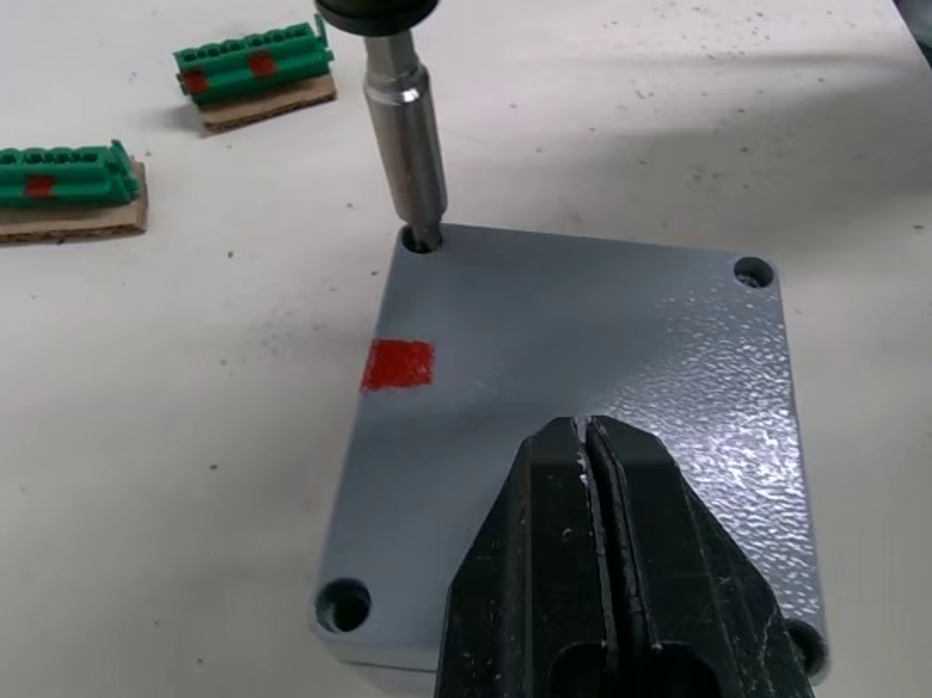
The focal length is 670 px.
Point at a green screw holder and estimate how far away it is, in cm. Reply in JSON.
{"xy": [229, 70], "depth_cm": 20.7}
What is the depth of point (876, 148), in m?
0.232
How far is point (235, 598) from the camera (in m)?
0.142
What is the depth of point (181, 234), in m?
0.196
